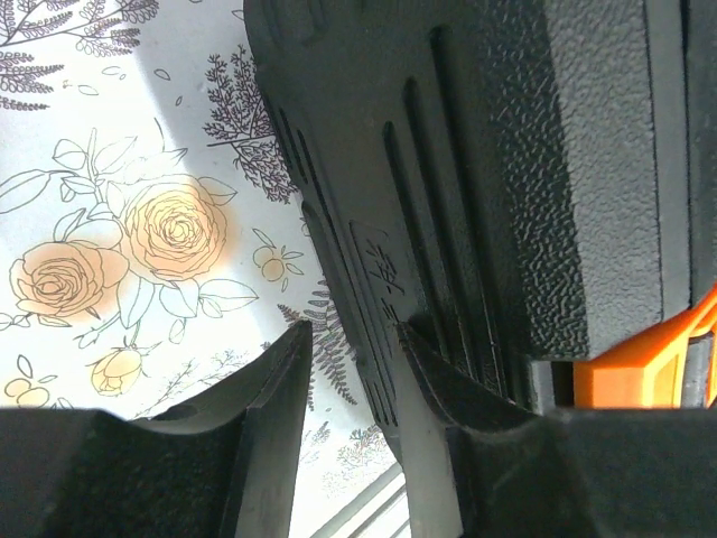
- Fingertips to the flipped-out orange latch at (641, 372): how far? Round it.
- Approximately 0.09 meters
